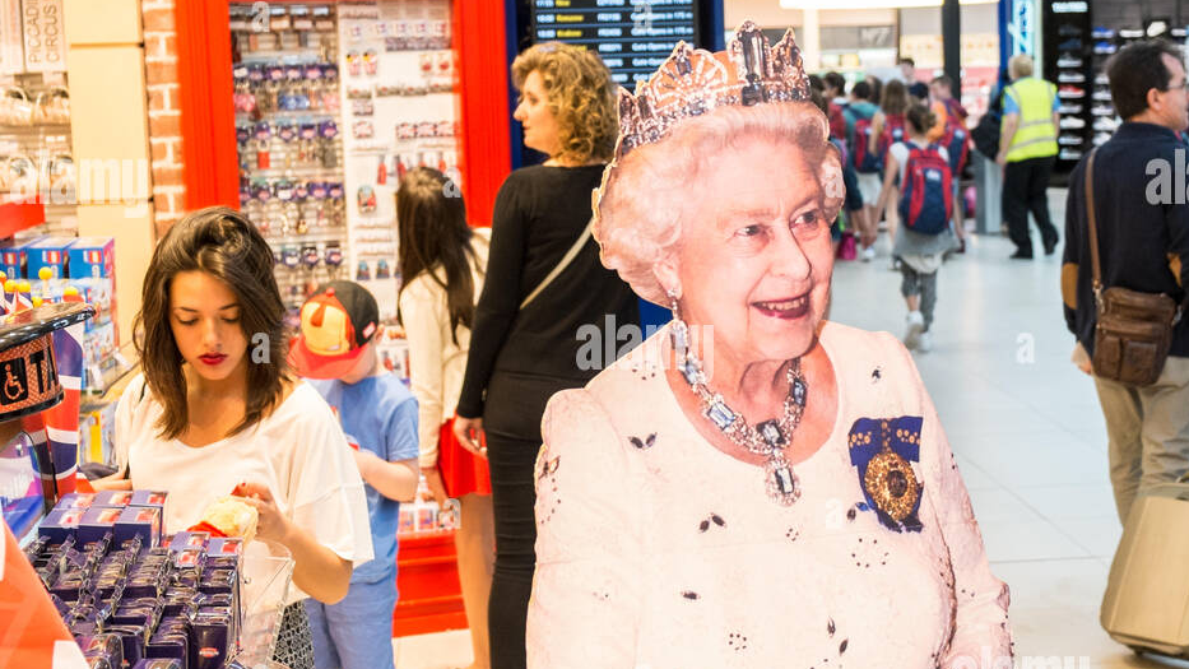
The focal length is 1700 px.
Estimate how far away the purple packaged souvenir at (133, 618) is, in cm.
185.6
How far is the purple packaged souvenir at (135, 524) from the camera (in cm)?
212.7
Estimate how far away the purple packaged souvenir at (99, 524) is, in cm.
208.4
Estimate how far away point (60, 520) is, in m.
2.070
